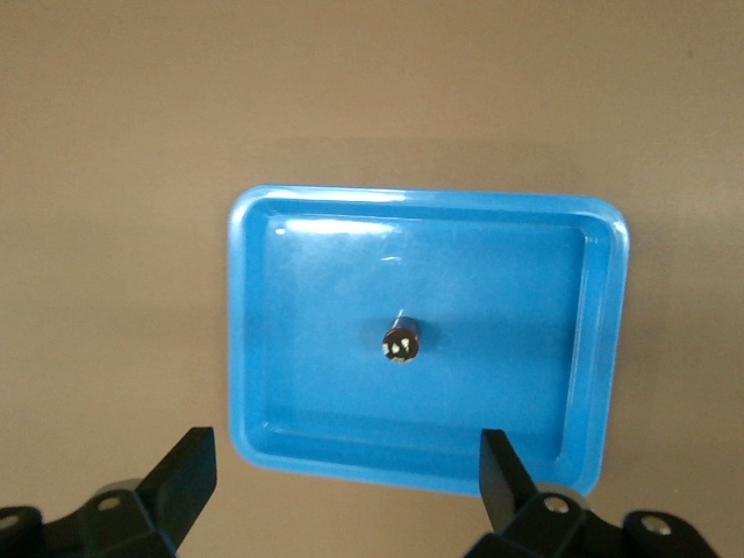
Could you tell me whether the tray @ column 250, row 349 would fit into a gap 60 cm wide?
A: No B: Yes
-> B
